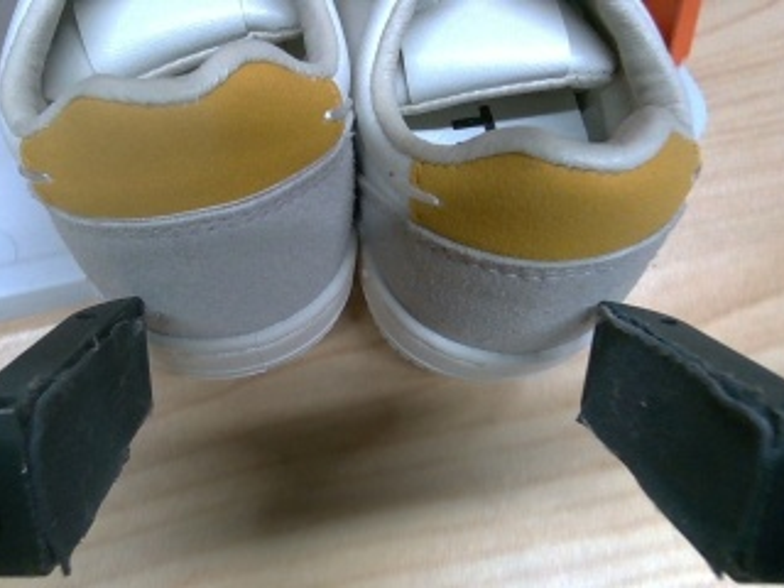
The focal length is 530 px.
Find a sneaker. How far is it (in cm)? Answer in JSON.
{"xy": [177, 106], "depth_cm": 6.3}
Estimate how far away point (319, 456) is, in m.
0.132
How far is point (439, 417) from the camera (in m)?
0.137
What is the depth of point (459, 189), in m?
0.073
